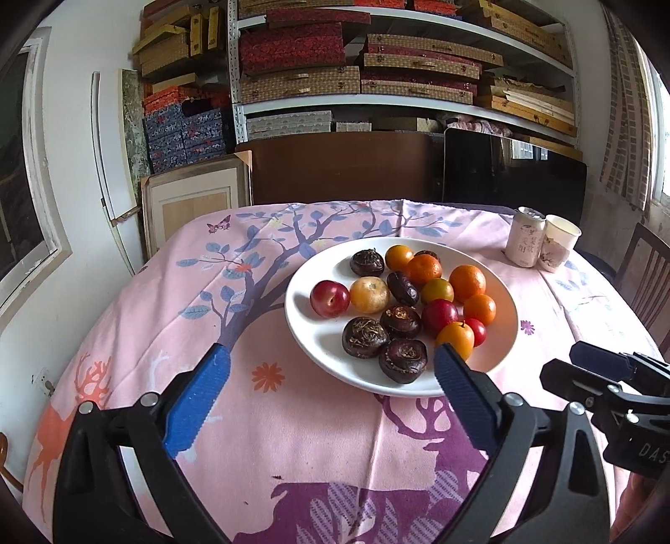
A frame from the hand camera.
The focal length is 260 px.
farther from viewpoint point x=376, y=69 vs point x=263, y=410 ... Point x=376, y=69.
point x=408, y=158 distance to camera ... 40.1 inches.
depth of point x=345, y=486 ... 5.4 inches.
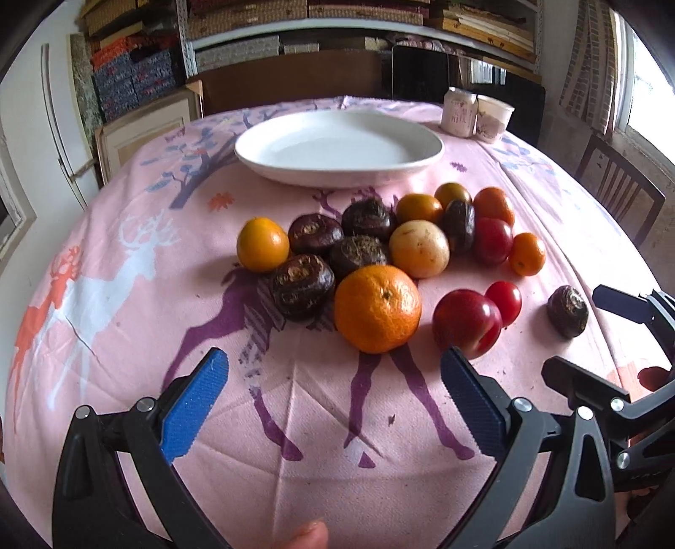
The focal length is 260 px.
farther from viewpoint point x=176, y=407 vs point x=177, y=319 ... Point x=177, y=319.
point x=278, y=70 distance to camera ... 33.6 inches.
depth of point x=336, y=182 ... 8.6 inches.
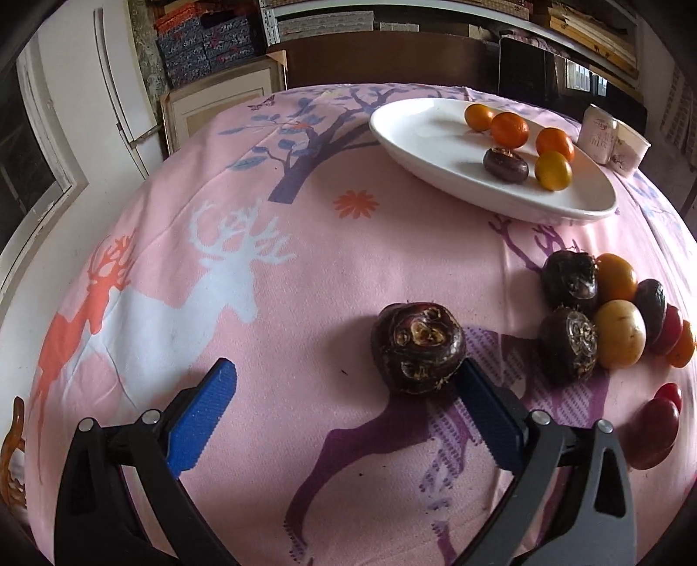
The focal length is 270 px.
farther from viewpoint point x=530, y=272 vs point x=396, y=378 ... Point x=530, y=272.
point x=186, y=390 distance to camera ... 3.2 inches.
depth of point x=449, y=292 ... 5.4 inches.
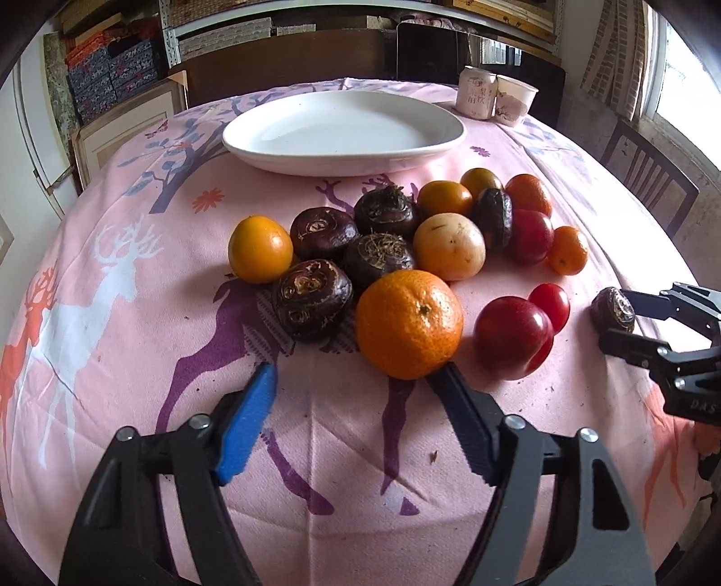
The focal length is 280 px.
farther from viewpoint point x=475, y=101 vs point x=251, y=511 ... Point x=475, y=101.
point x=346, y=104 distance to camera ... 12.7 inches.
depth of point x=499, y=217 ... 5.8 inches.
